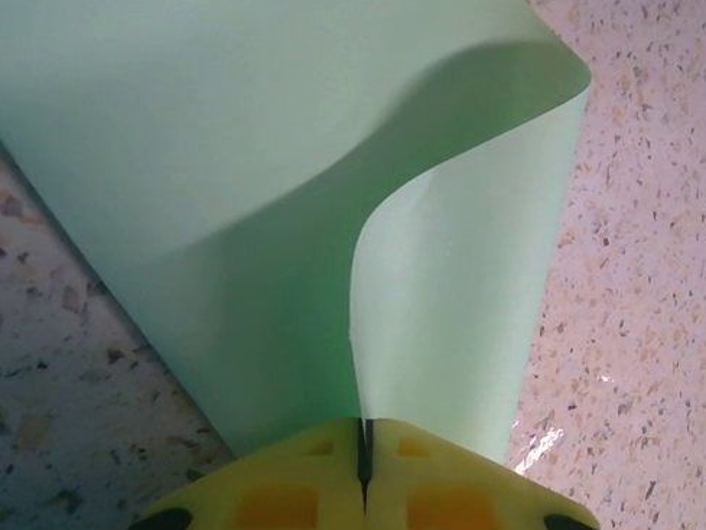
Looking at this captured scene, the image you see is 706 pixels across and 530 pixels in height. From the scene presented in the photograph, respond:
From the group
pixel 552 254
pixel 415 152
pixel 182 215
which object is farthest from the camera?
pixel 552 254

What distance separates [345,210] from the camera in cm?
9.9

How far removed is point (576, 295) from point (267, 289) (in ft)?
0.257

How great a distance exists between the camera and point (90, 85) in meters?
0.076

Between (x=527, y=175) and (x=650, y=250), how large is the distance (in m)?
0.053

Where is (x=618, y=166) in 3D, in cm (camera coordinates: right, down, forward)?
(6.6, -2.5, 13.8)

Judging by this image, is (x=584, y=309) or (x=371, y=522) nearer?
(x=371, y=522)

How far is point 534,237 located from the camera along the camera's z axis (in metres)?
0.122

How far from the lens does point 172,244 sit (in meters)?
0.083

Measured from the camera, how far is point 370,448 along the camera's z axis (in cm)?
7.9

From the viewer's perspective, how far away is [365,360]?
0.336 feet

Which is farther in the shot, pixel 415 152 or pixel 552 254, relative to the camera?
pixel 552 254

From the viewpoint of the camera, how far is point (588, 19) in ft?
0.423

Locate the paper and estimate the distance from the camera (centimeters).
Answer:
(259, 158), 8.9 centimeters

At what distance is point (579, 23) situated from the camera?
12.7cm

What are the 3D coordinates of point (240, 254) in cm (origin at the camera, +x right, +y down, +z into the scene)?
(-1.8, -0.2, 8.9)

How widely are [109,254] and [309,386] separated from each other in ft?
0.129
